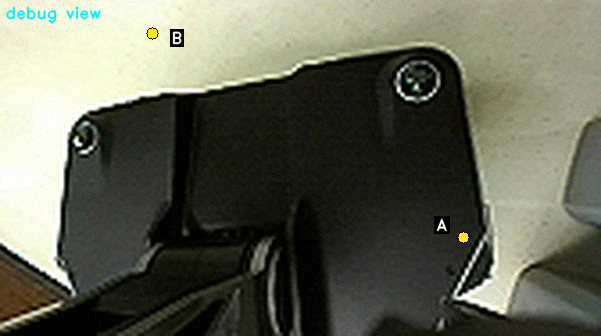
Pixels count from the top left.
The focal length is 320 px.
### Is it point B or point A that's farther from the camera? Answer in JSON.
{"estimate": "point B"}

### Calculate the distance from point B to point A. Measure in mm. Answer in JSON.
{"estimate_mm": 884}

